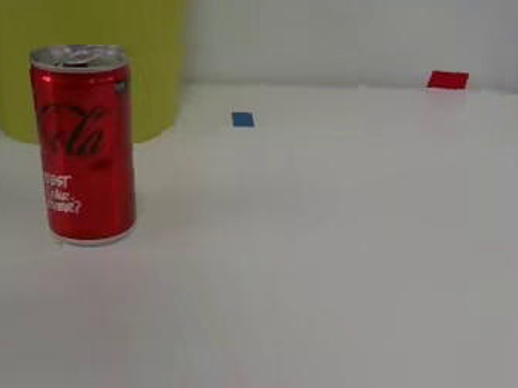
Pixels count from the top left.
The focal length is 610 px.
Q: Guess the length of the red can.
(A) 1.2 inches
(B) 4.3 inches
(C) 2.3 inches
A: B
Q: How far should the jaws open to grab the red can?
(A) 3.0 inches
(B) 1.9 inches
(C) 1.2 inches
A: B
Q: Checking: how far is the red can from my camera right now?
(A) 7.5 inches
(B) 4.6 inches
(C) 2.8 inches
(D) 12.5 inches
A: D
